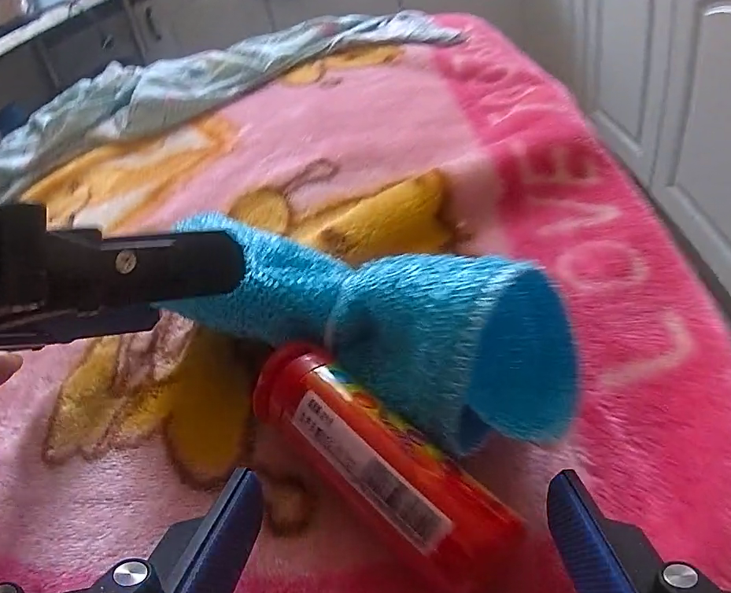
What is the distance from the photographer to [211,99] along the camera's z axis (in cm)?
43.3

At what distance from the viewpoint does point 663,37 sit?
2.413 feet

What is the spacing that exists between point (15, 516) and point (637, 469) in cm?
25.2

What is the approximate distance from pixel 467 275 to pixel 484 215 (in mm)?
117

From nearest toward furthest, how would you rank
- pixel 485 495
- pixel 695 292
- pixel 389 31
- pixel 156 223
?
pixel 485 495, pixel 695 292, pixel 156 223, pixel 389 31

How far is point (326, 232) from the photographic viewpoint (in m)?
0.23

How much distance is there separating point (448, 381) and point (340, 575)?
68 millimetres

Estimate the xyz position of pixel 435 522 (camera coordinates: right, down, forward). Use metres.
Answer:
(0.016, 0.053, 0.105)

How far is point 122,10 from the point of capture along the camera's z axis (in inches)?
48.29

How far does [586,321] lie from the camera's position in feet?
0.57

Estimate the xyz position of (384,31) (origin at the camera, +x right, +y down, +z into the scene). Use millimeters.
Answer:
(17, -333, 538)

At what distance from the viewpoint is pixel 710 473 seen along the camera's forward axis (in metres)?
0.11

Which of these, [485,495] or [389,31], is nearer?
[485,495]

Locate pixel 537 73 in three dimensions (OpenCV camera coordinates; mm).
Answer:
(134, -186, 348)

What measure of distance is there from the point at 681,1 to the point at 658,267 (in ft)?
2.75

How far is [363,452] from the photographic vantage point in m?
0.12

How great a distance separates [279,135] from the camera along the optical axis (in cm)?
34.9

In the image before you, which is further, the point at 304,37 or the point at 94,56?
the point at 94,56

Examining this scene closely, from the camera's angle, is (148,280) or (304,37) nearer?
(148,280)

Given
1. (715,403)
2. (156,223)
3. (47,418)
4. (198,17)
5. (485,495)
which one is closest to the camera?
(485,495)

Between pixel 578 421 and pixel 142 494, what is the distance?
161 millimetres

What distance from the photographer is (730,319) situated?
73.5 cm

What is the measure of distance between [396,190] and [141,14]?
158.5 centimetres
